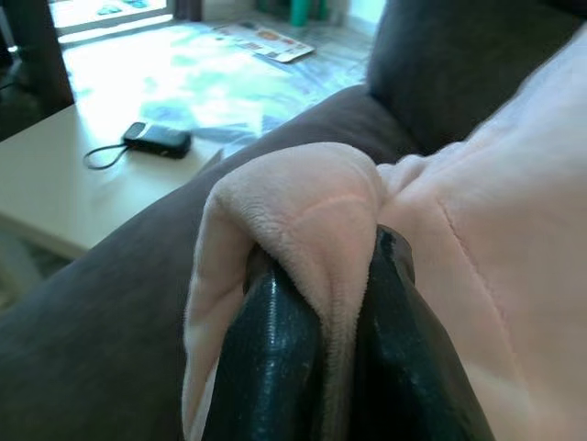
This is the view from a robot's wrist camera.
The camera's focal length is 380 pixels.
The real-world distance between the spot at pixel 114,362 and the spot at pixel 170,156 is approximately 58.4cm.
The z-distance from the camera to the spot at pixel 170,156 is 73.8cm.
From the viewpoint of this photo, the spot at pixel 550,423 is 7.7cm away.
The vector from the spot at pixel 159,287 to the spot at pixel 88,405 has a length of 7.7cm.
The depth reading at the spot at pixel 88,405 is 19.4cm.
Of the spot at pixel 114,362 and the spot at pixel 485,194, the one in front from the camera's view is the spot at pixel 485,194.
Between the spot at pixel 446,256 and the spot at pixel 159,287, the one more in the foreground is the spot at pixel 446,256.
